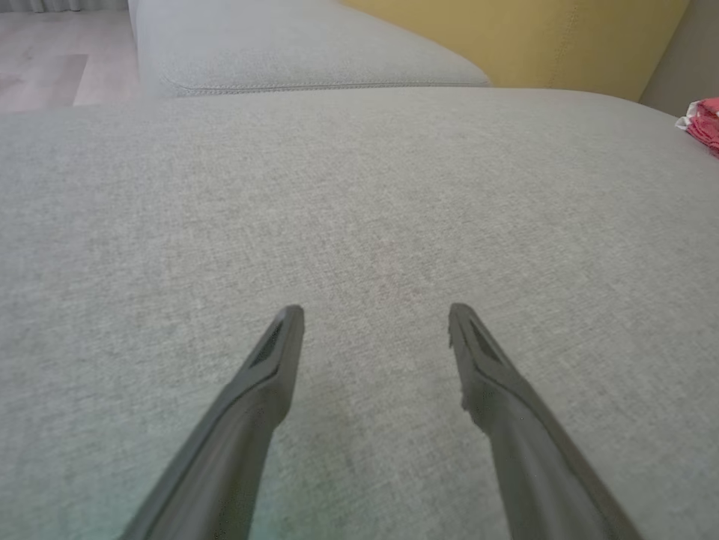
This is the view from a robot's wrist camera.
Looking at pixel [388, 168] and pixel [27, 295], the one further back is pixel [388, 168].
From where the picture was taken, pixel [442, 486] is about 93 mm away.
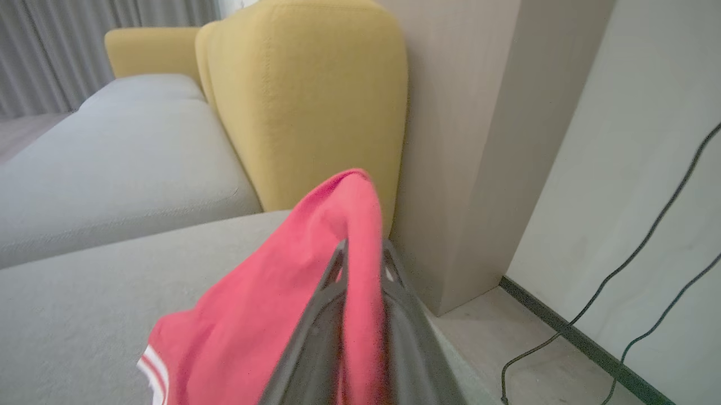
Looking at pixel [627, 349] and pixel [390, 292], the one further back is pixel [627, 349].
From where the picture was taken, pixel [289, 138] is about 487 mm away.
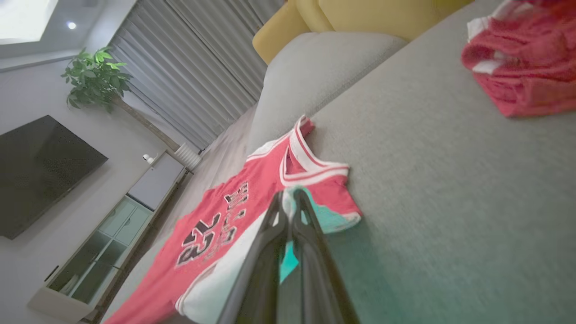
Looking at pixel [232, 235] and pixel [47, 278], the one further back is pixel [47, 278].
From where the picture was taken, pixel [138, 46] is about 3065 mm away.
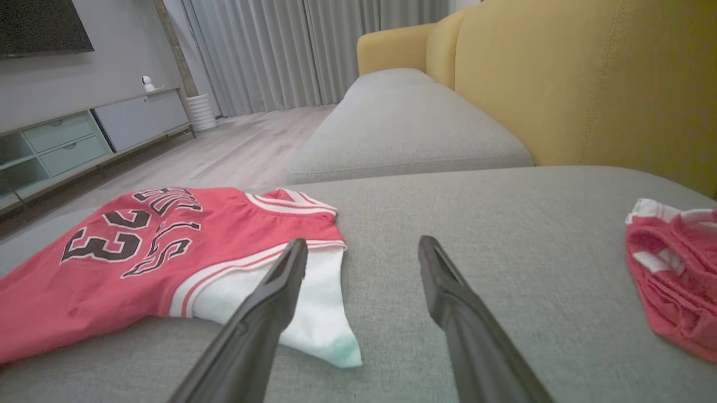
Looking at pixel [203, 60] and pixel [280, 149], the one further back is pixel [203, 60].
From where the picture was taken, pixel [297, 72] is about 3276 mm away.
